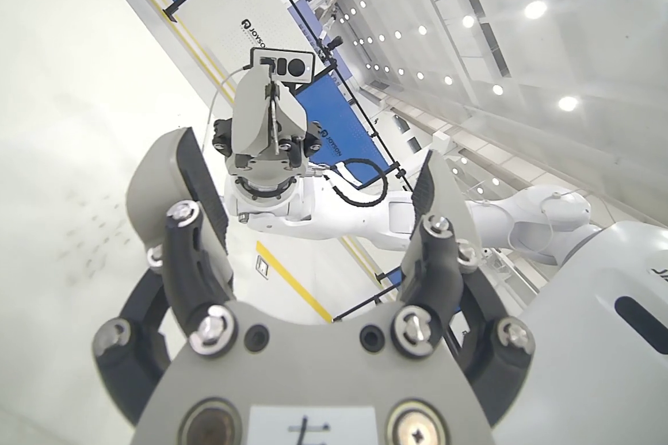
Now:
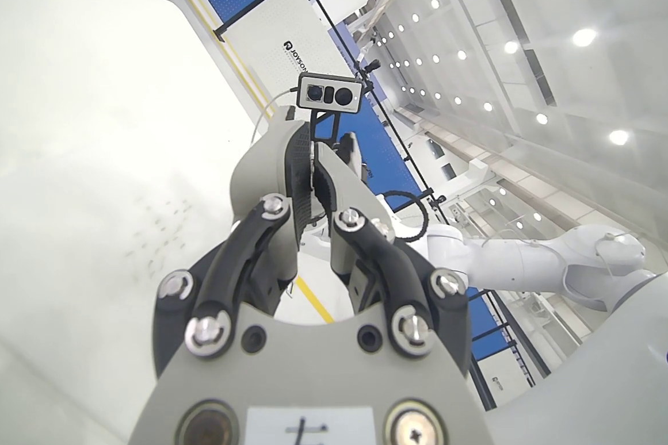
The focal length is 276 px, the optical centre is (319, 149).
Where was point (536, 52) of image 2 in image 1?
[491, 25]
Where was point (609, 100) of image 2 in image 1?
[558, 69]
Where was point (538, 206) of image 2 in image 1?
[496, 171]
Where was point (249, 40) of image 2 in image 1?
[205, 19]
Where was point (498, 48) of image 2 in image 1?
[456, 22]
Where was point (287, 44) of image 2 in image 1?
[246, 22]
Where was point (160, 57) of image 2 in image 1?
[91, 37]
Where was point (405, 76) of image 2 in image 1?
[369, 53]
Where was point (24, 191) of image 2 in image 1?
out of view
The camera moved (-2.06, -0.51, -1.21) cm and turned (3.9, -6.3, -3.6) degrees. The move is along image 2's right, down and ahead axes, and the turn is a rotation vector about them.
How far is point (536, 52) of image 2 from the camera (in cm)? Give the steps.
Same point in image 1: (491, 25)
Lens distortion: too large to triangulate
Depth ≈ 410.9 cm
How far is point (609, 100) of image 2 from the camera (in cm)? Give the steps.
Same point in image 1: (558, 69)
Lens distortion: too large to triangulate
Depth ≈ 347.8 cm
